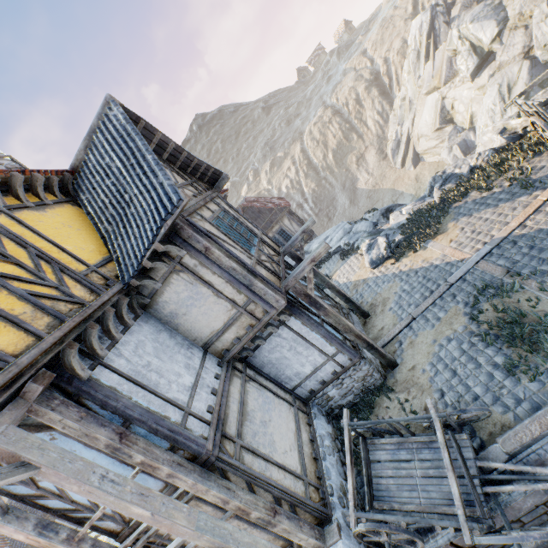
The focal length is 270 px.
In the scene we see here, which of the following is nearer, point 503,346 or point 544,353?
point 544,353

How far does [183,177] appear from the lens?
7961 mm

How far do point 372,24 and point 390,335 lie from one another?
80381 mm

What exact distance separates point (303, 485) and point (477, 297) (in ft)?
19.8

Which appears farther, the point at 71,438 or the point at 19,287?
the point at 71,438

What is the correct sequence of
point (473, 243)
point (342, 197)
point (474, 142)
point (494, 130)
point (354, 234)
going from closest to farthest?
point (473, 243) → point (494, 130) → point (354, 234) → point (474, 142) → point (342, 197)

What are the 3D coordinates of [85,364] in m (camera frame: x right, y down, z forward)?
(-3.08, 1.48, 4.48)

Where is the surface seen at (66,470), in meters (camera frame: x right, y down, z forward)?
(-2.62, 2.48, 3.46)

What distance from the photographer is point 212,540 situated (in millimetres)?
4012

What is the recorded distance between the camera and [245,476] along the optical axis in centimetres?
495

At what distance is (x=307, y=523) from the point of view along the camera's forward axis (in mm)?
5273

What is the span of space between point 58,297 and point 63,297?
73mm

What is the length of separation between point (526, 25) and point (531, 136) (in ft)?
73.0

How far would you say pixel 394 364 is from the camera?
7.73 meters

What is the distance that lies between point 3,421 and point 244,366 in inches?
190

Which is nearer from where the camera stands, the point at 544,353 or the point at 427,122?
the point at 544,353

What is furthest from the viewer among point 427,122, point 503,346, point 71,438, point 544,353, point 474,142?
point 427,122

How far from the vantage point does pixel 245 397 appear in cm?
654

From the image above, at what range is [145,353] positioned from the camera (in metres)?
5.50

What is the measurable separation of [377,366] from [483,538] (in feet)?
13.4

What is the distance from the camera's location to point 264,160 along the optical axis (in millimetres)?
71750

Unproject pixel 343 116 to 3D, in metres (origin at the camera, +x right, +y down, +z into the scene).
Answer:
(13.10, -29.66, 51.44)

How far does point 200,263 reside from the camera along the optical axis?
5.94 metres
